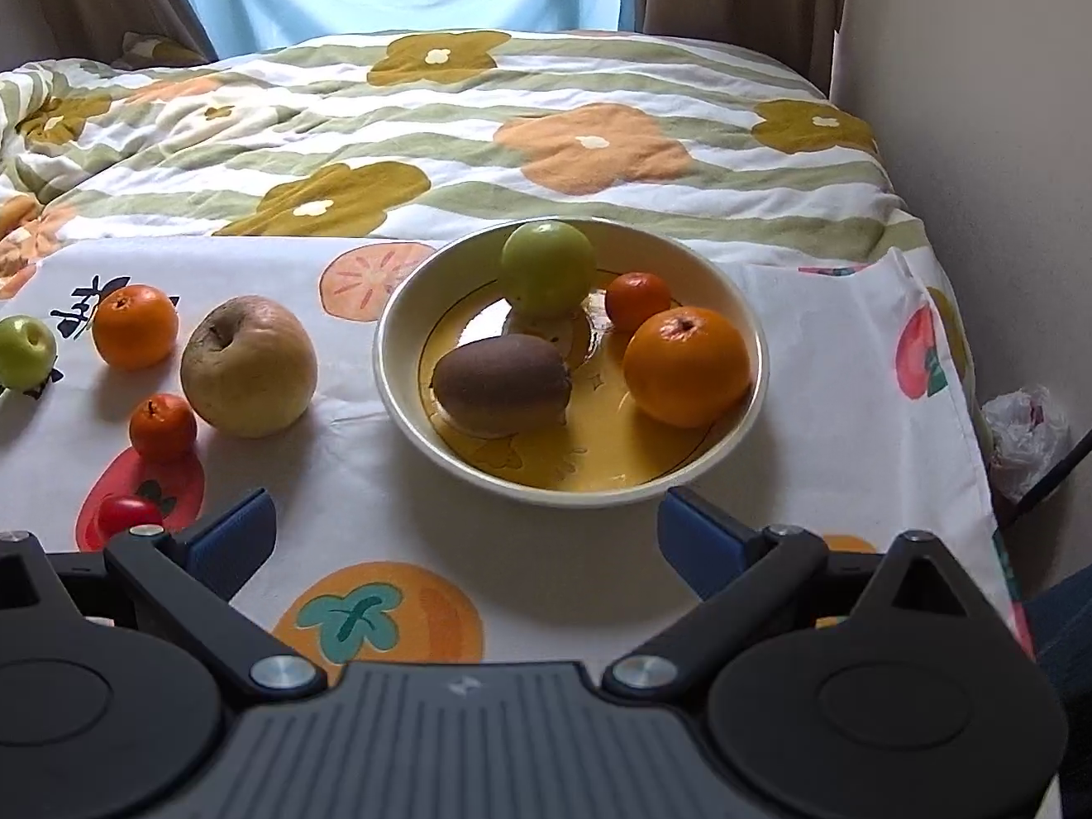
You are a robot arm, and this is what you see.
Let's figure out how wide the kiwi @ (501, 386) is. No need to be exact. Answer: about 6 centimetres
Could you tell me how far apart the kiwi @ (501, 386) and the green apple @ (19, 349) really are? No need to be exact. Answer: about 32 centimetres
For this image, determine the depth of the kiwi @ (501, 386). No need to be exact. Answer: about 28 centimetres
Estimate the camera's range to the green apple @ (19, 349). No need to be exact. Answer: about 33 centimetres
